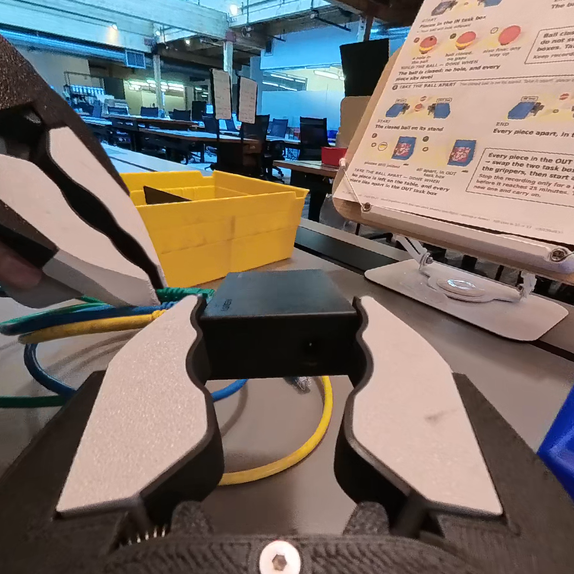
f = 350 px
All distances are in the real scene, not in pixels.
Q1. Point x=228, y=415 and point x=144, y=533: distance?
A1. I'd say 179 mm.

Q2. Estimate the distance between the camera and point x=7, y=474.
A2. Roughly 61 mm.

Q3. distance from the yellow bin at x=224, y=221 to the instruction sheet at x=529, y=87?
A3. About 332 mm apart.

Q4. From the camera, how far is the instruction sheet at x=529, y=87?
A4. Estimated at 361 mm.

Q5. please estimate depth for the yellow bin at x=224, y=221
A5. Around 417 mm.

Q6. Looking at this photo, is point x=144, y=533 farther from the camera than point x=444, y=33? Return a boolean.
A6. False

Q7. i need the depth for point x=228, y=415
A7. 232 mm.

